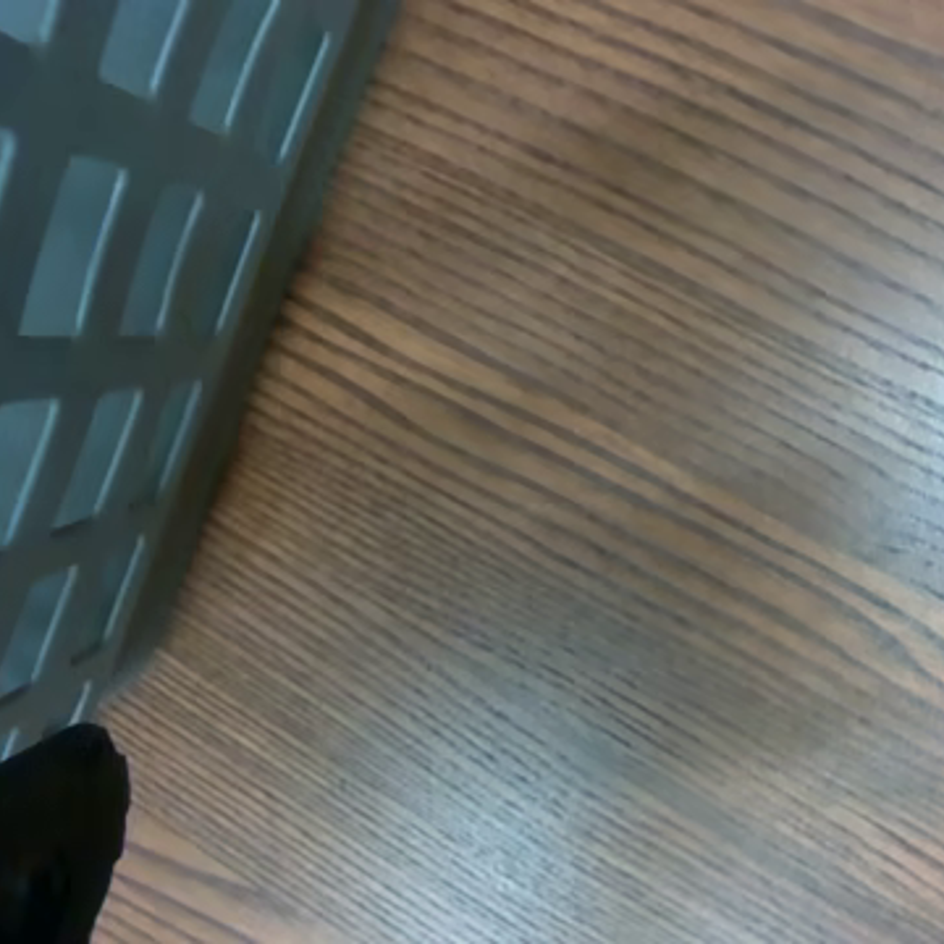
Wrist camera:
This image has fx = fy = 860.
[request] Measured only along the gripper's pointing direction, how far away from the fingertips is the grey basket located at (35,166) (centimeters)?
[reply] 4.3 centimetres ahead.
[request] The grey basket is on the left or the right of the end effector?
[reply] Left, I think.
